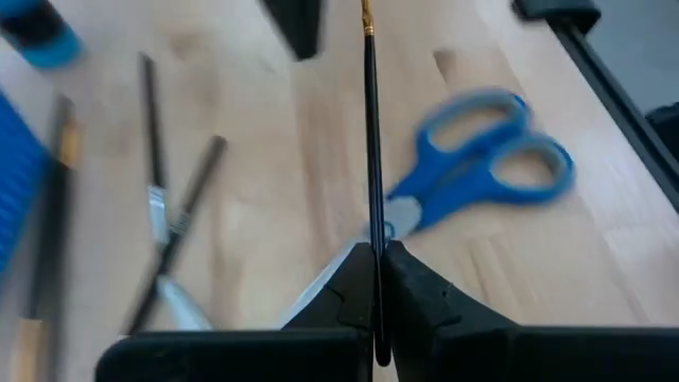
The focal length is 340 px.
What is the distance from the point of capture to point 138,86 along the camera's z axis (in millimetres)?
213

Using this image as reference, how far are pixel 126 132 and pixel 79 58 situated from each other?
7.9 cm

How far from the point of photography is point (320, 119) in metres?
0.201

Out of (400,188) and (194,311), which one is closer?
(194,311)

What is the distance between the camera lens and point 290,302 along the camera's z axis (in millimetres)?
152

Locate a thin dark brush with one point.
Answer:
(370, 159)

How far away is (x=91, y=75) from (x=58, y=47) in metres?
0.024

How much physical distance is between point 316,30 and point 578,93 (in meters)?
0.168

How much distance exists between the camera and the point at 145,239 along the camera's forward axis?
0.165 metres

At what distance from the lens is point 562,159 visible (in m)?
0.183

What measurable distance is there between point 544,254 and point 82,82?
0.284 m

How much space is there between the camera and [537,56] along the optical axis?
0.748 ft

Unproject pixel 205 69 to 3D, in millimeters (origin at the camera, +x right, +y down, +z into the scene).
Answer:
(-88, -80, 220)

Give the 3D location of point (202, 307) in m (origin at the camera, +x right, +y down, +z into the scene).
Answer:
(-0.062, 0.050, 0.151)

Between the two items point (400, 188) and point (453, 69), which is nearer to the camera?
point (400, 188)

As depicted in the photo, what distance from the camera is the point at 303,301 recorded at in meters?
0.152

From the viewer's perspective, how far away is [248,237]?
16.6 cm

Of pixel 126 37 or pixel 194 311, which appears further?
pixel 126 37
